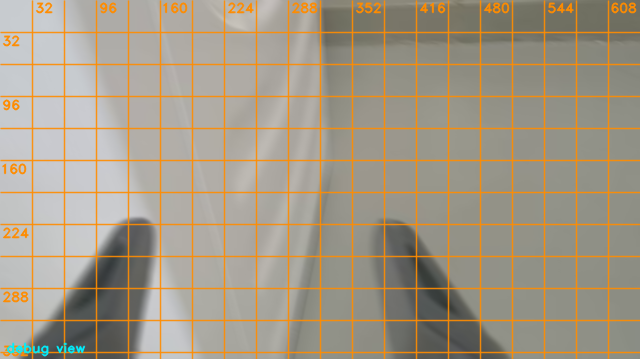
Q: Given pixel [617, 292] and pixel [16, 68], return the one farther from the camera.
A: pixel [617, 292]
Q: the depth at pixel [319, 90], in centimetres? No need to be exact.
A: 61
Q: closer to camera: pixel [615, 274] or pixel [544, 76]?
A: pixel [615, 274]
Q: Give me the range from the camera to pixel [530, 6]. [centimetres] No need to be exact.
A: 87
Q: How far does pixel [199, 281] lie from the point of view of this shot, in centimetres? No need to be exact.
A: 28
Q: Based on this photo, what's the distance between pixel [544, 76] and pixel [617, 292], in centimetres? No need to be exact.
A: 37
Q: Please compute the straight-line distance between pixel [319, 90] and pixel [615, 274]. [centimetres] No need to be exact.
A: 34
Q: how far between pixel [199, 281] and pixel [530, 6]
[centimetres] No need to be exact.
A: 78
